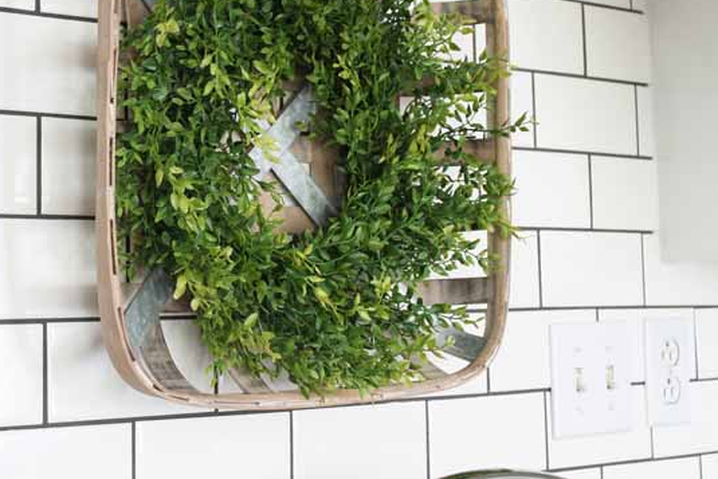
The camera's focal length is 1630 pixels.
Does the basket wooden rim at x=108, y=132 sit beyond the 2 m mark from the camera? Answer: No.
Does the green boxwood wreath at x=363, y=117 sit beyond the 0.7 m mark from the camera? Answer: Yes.
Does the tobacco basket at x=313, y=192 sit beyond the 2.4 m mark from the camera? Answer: No.
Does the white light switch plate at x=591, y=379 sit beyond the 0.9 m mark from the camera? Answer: Yes.
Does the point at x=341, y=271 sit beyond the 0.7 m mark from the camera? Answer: Yes.
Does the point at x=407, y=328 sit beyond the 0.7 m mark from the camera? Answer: Yes.
